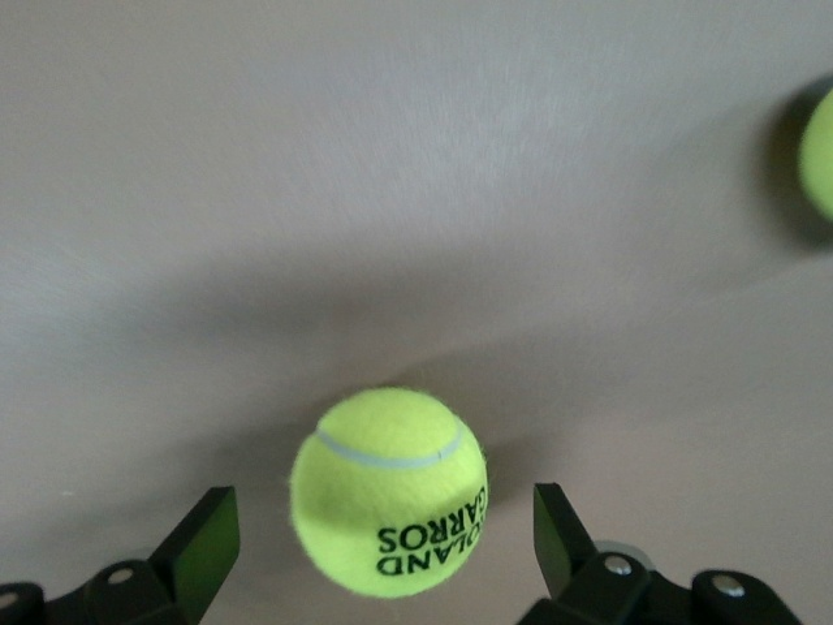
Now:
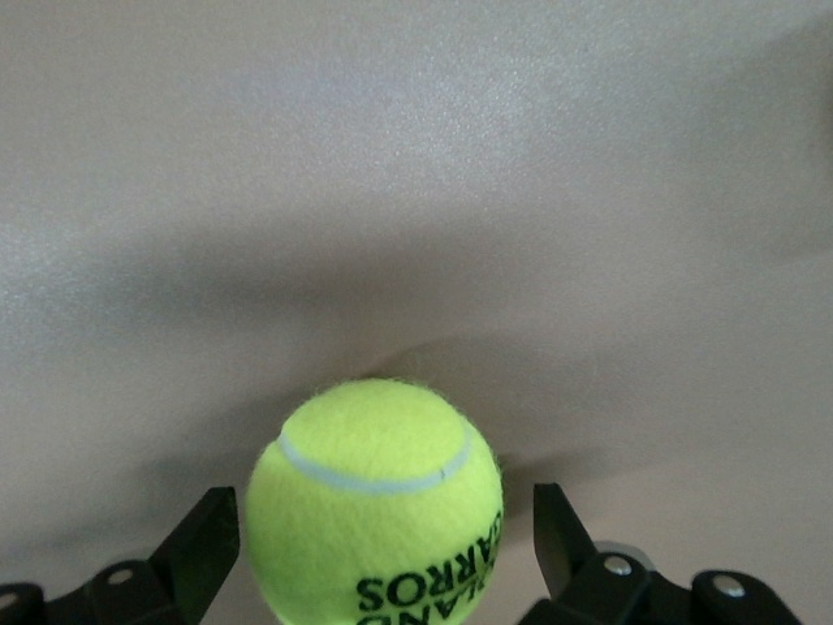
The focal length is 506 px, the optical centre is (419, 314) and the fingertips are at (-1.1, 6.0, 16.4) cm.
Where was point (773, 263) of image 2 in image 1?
[705, 296]
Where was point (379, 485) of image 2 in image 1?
[393, 462]
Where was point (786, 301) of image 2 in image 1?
[716, 325]
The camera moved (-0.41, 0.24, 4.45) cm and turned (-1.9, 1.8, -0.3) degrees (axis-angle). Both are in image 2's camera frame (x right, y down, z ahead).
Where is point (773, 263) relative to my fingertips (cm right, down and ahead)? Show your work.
In image 1: (705, 296)
Lens distortion: small
Without the rotation = (705, 296) rotated by (1.9, -1.8, 0.3) degrees = (685, 281)
Shift in x = 685 − 773 = -88 px
Pixels from centre = 685 − 419 = 266 px
Depth = (focal length × move right − pixels from centre × move ahead) ÷ shift = (506 × (-0.41) − 266 × 4.45) ÷ (-88) = (-207.46 − 1183.7) ÷ (-88) = -1391.16 ÷ (-88) = 15.8 cm
Right of the camera = (x − centre x) × depth ÷ focal length = (773 − 419) × 15.8 ÷ 506 = 11.1 cm
Down from the camera = (y − centre y) × depth ÷ focal length = (263 − 314) × 15.8 ÷ 506 = -1.6 cm
From the fingertips = (right, down, depth) − fingertips = (11.1, -1.6, 15.8) − (-1.1, 6.0, 16.4) = (12.2, -7.6, -0.6) cm
Between the fingers? no
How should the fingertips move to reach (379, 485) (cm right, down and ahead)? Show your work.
In image 1: (393, 462)
Lens distortion: small
Without the rotation = (393, 462) rotated by (1.9, -1.8, 0.3) degrees = (377, 444)
Shift in y = 444 − 485 = -41 px
Pixels from centre = 444 − 314 = 130 px
Depth = (focal length × move down − pixels from centre × move ahead) ÷ shift = (506 × 0.24 − 130 × 4.45) ÷ (-41) = (121.44 − 578.5) ÷ (-41) = -457.06 ÷ (-41) = 11.1 cm
Right of the camera = (x − centre x) × depth ÷ focal length = (379 − 419) × 11.1 ÷ 506 = -0.9 cm
Down from the camera = (y − centre y) × depth ÷ focal length = (485 − 314) × 11.1 ÷ 506 = 3.8 cm
From the fingertips = (right, down, depth) − fingertips = (-0.9, 3.8, 11.1) − (-1.1, 6.0, 16.4) = (0.2, -2.2, -5.3) cm
Between the fingers? no
